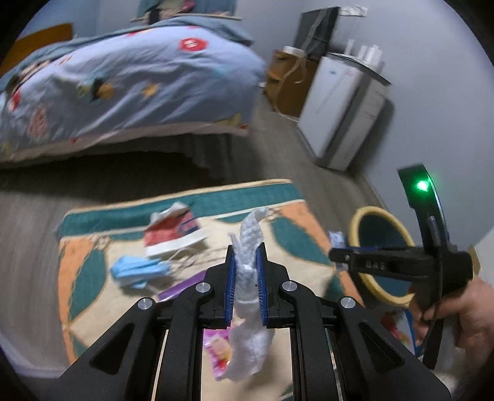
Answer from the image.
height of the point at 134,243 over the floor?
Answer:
0.0 centimetres
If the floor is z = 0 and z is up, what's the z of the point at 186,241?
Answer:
1.6 centimetres
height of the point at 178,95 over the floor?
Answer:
12.3 centimetres
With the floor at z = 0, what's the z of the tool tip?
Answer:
15.9 centimetres
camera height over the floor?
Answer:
27.9 centimetres
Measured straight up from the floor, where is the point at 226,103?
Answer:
11.9 centimetres
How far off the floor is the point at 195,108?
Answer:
9.7 centimetres
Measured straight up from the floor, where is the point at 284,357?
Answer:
0.0 centimetres
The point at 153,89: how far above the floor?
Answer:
13.2 centimetres
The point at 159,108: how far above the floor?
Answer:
8.8 centimetres
